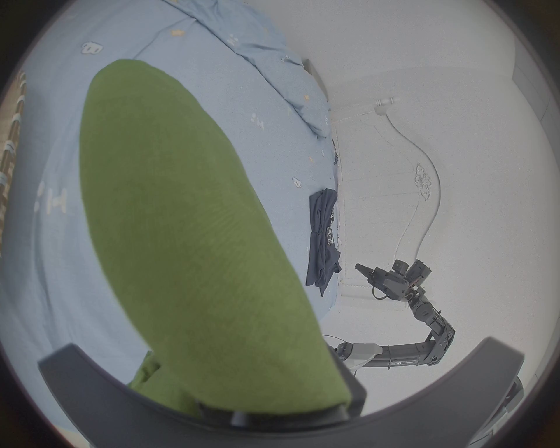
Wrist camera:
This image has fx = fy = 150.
the spot at (264,152)/the spot at (349,257) farther from lens: the spot at (349,257)
measured depth of the spot at (353,182): 36 in
camera depth of the spot at (388,262): 29 in
range the spot at (384,314) to the spot at (388,262): 12 in
nearer of the spot at (334,145) and the spot at (384,314): the spot at (384,314)
the spot at (264,152) → the spot at (349,257) length: 31 in
the spot at (383,312) camera depth: 27 in
